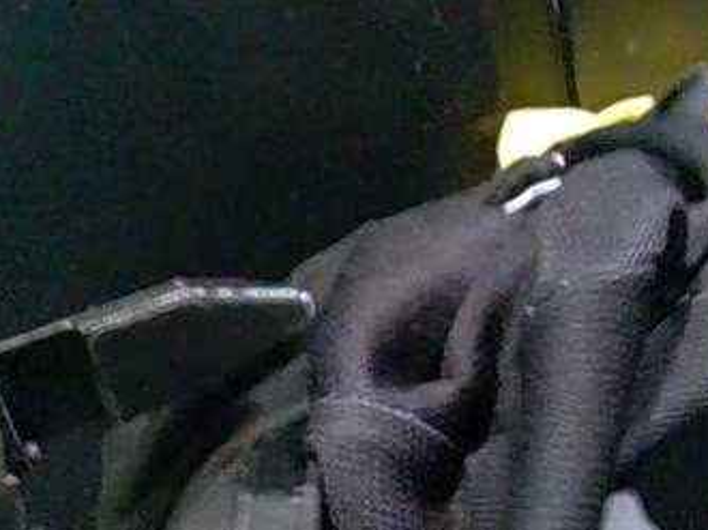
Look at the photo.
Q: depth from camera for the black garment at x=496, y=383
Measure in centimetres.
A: Around 8.9 centimetres.
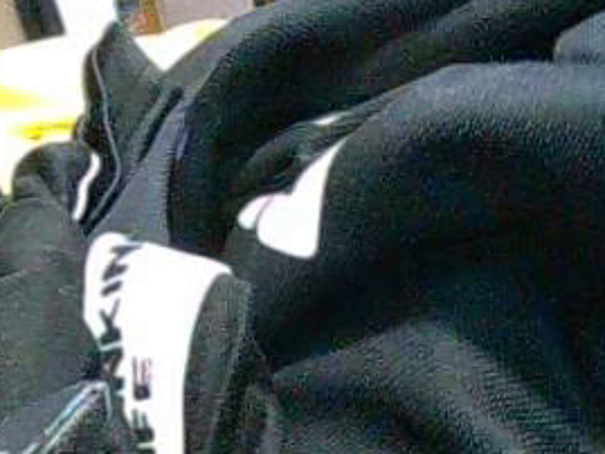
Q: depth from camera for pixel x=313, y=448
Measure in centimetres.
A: Around 12.2 centimetres.
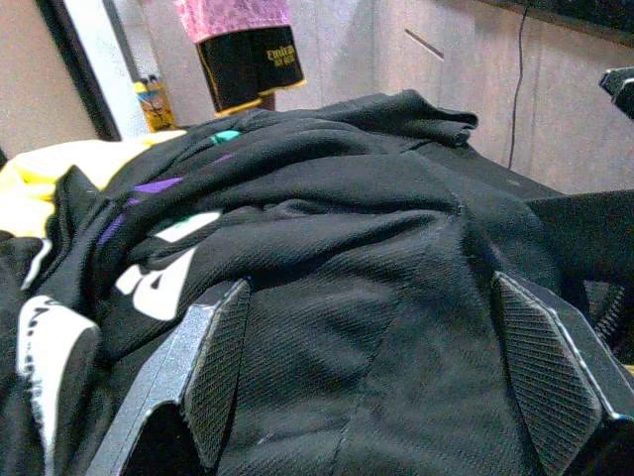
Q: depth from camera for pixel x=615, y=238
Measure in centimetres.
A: Around 10.9 centimetres.
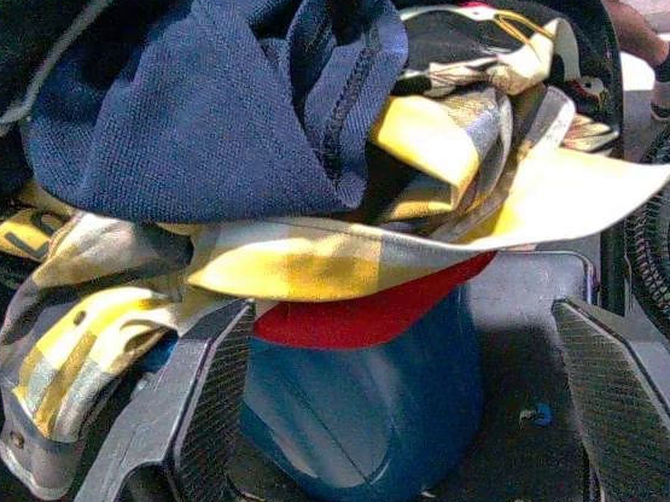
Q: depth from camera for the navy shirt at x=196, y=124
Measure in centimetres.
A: Around 14.8 centimetres.
